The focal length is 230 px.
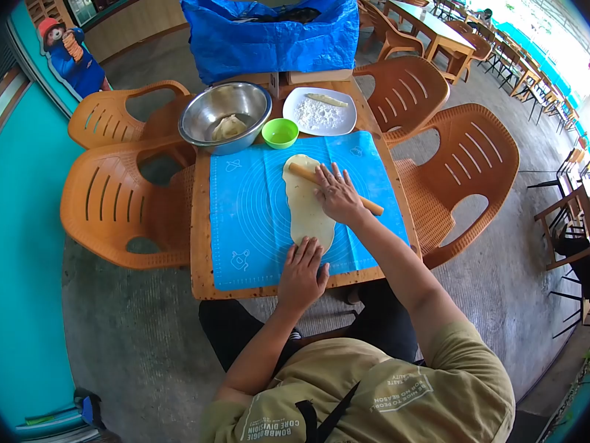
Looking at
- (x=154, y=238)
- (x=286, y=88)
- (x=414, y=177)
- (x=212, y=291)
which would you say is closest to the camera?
(x=212, y=291)

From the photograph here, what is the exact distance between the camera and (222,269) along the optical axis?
51.7 cm

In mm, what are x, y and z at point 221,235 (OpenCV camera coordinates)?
(-181, 35, 544)

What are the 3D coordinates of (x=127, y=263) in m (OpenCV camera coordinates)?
(-0.577, 0.147, 0.616)

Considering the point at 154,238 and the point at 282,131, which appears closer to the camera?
the point at 282,131

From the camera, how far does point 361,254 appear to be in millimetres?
531

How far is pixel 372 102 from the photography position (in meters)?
1.053

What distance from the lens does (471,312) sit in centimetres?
101.6

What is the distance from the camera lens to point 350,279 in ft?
1.680

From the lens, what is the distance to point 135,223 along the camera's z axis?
0.776m

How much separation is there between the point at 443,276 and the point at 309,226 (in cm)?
102.8

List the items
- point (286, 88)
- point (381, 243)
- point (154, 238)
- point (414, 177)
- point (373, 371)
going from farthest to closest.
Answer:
point (414, 177) → point (154, 238) → point (286, 88) → point (381, 243) → point (373, 371)

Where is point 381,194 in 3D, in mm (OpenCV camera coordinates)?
(234, -72, 580)

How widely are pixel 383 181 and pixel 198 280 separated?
55.3 centimetres

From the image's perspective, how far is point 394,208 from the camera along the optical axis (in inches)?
22.29

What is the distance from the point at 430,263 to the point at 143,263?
3.463 ft

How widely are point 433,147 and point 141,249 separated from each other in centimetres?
210.6

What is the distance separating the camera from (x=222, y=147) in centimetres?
61.7

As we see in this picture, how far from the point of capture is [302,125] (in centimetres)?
65.3

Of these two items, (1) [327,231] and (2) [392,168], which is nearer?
(1) [327,231]

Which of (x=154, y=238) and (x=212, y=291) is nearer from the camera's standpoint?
(x=212, y=291)

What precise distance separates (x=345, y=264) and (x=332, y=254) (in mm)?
40

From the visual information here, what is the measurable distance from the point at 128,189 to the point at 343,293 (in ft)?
3.577
